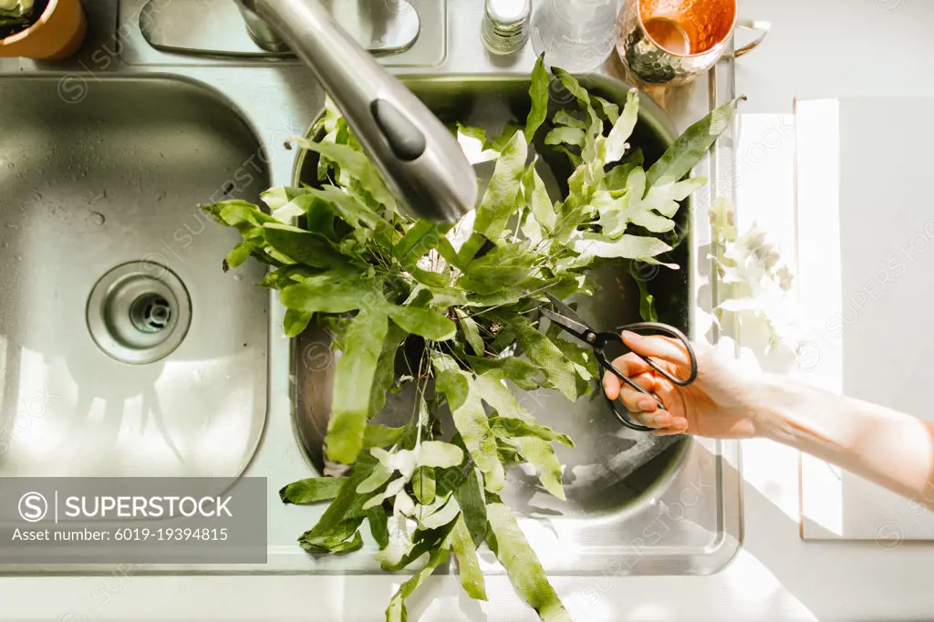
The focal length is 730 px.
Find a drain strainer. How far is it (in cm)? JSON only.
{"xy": [140, 312], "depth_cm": 78.3}
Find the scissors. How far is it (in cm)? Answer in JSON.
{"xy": [607, 364], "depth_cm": 60.2}
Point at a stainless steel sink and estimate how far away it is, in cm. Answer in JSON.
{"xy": [602, 444], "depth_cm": 71.8}
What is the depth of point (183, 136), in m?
0.741
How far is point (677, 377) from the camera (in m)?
0.631
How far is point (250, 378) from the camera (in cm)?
74.4
